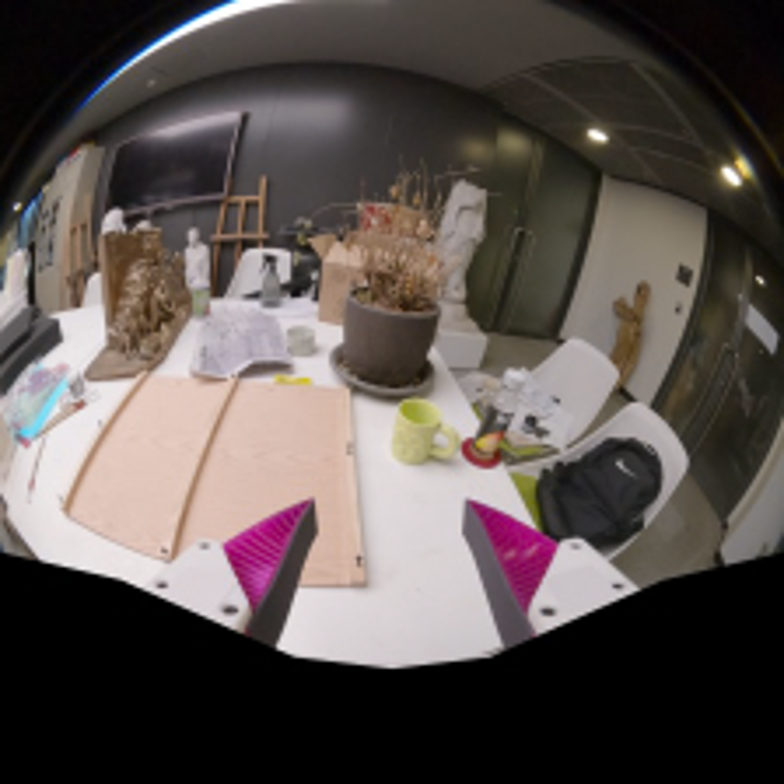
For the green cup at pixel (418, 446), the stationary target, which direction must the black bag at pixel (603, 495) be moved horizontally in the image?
Left

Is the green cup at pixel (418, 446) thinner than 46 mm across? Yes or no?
No

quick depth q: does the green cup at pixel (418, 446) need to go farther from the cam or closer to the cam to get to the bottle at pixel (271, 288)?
Farther

